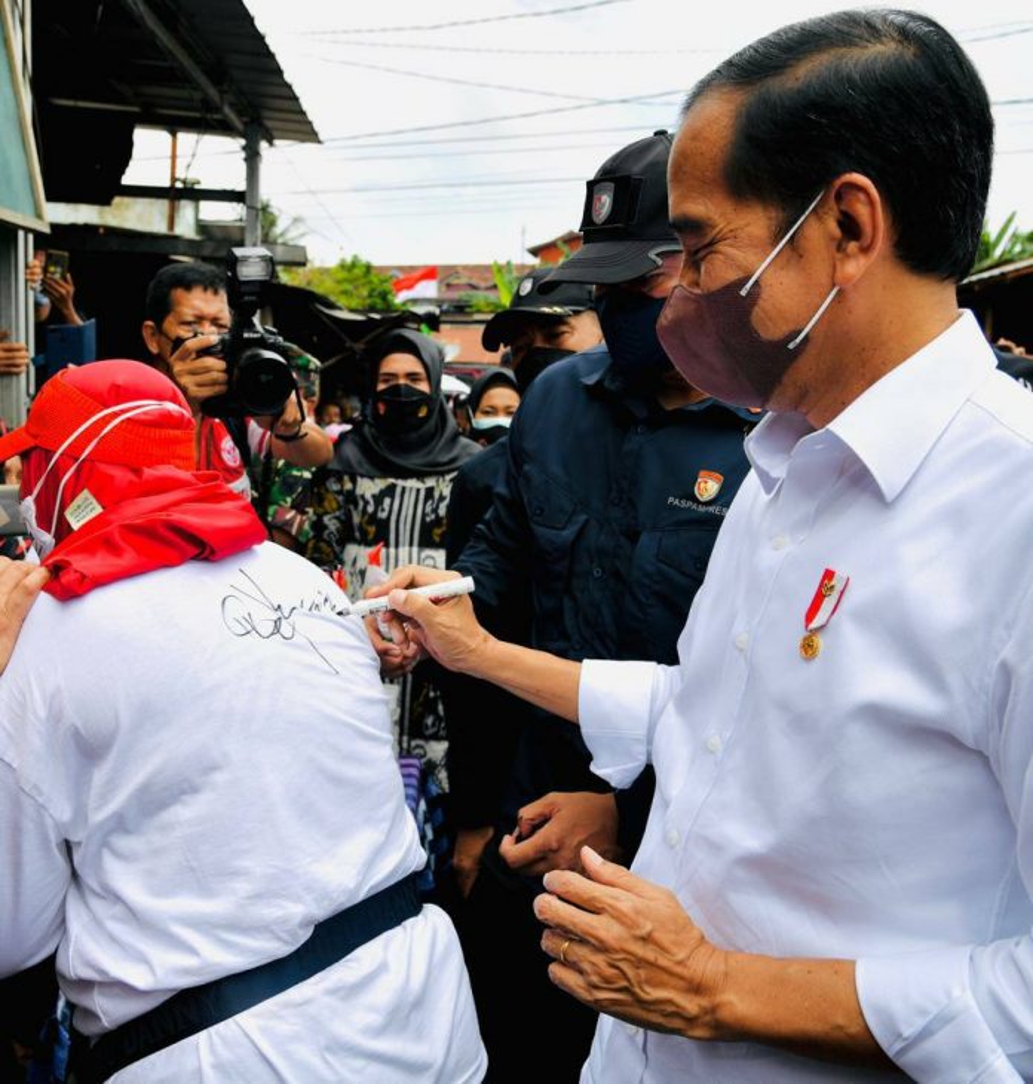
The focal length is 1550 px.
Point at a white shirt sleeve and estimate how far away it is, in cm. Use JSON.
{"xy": [622, 714], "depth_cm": 124.5}
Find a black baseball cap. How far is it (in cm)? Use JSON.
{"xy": [624, 219], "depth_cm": 147.5}
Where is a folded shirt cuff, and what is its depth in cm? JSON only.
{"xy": [931, 1017], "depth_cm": 94.0}
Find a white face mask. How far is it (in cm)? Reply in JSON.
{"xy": [30, 499], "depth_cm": 136.3}
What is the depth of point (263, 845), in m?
1.24
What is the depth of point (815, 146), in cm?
99.6
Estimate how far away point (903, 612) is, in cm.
96.8
